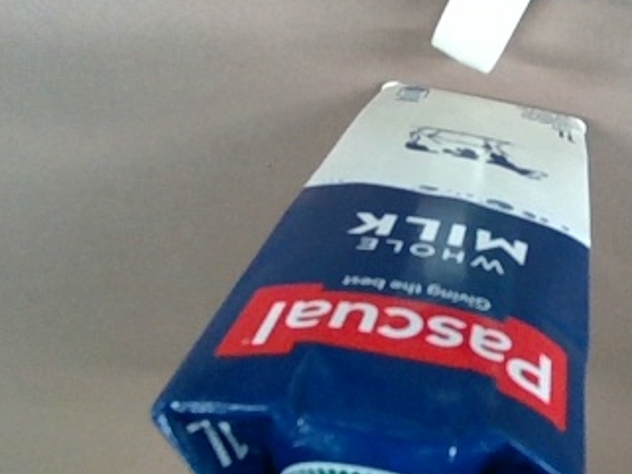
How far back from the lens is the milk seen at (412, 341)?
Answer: The milk seen at (412, 341) appears at a camera distance of 4.8 inches.
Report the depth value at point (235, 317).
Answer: From where the picture was taken, point (235, 317) is about 5.3 inches away.
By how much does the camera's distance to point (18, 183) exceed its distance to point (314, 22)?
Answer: From the viewpoint, point (18, 183) is farther than point (314, 22) by approximately 1.9 inches.
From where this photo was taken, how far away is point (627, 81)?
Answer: The distance between the lens and point (627, 81) is 10.2 inches.
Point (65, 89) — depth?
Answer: The distance from the camera to point (65, 89) is 12.3 inches.
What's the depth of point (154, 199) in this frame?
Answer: Point (154, 199) sits 12.5 inches from the camera.
